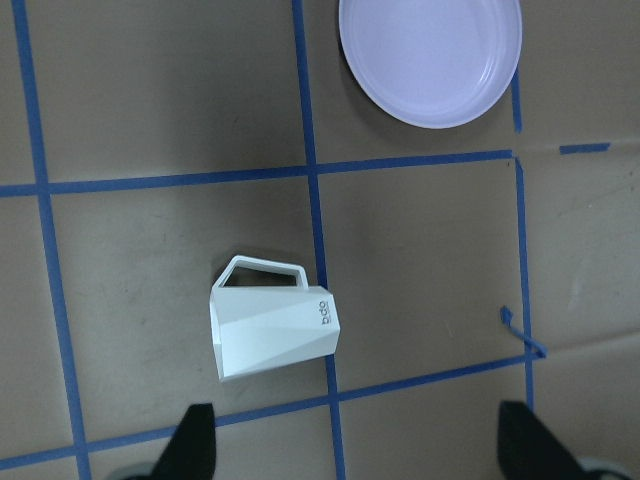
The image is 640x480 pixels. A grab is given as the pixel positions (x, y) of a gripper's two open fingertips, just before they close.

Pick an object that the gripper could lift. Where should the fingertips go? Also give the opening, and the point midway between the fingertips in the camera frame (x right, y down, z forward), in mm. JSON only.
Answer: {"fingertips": [[271, 372], [274, 277]], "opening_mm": 87, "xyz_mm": [-46, 78, 416]}

